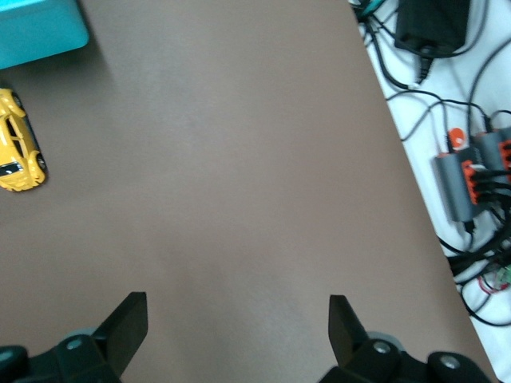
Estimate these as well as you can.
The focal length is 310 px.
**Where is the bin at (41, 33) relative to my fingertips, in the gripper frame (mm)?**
189 mm left, then 200 mm up, then 136 mm forward

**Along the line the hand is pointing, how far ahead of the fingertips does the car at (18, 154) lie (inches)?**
roughly 6.0 in

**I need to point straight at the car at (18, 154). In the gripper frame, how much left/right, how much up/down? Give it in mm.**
231 mm left, then 90 mm up

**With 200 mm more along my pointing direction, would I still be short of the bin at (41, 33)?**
no

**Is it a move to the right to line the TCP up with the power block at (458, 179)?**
yes

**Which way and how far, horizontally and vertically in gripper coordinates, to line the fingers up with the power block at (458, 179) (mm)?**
276 mm right, then 61 mm up

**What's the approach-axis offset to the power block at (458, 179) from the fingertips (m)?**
roughly 0.249 m

